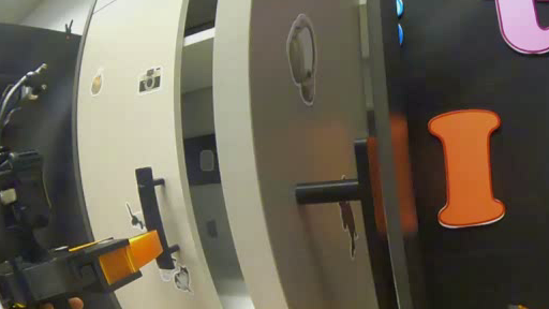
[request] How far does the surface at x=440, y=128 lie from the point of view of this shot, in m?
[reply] 0.683 metres.
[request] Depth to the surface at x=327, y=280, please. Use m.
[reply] 0.151 metres.
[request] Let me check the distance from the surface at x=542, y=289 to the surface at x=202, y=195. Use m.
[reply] 0.874 metres.
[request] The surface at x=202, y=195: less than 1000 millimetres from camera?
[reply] Yes.
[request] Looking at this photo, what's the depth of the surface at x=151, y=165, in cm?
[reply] 28.5 centimetres.
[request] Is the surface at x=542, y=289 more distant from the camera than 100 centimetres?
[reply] No.
